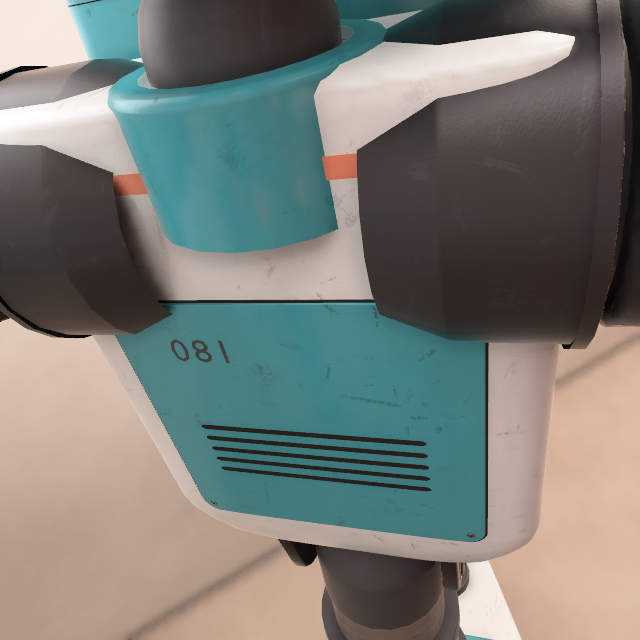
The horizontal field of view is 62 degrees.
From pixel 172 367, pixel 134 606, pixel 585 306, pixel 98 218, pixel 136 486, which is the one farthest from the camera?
pixel 134 606

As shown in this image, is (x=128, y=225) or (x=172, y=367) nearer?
(x=128, y=225)

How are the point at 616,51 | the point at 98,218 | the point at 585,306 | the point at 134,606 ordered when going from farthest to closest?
the point at 134,606 > the point at 98,218 > the point at 585,306 > the point at 616,51

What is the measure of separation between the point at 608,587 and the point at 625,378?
0.764m

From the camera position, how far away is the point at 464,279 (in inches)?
6.38

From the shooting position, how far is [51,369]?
91.0cm

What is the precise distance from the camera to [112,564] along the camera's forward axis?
113.5 cm

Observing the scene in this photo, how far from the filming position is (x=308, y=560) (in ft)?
1.395

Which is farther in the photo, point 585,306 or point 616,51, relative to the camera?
point 585,306

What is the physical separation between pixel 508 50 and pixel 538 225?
0.047 meters

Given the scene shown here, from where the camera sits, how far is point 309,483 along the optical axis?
28.5cm

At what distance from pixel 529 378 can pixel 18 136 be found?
0.213 metres

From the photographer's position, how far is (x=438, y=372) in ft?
0.696

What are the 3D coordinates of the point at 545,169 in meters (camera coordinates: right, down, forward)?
(0.060, -0.040, 0.142)

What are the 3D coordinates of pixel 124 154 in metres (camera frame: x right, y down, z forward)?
(-0.068, -0.058, 0.186)

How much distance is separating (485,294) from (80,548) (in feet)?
3.813

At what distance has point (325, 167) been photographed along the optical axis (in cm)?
16.9

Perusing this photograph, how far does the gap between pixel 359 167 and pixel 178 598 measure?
136.4cm

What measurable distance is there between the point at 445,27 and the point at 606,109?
54 mm

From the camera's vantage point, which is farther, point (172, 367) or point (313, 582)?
point (313, 582)

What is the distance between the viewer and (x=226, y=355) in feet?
0.774

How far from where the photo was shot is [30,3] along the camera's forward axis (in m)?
0.708

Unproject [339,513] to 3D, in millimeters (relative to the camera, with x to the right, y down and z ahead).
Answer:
(11, 108, 296)
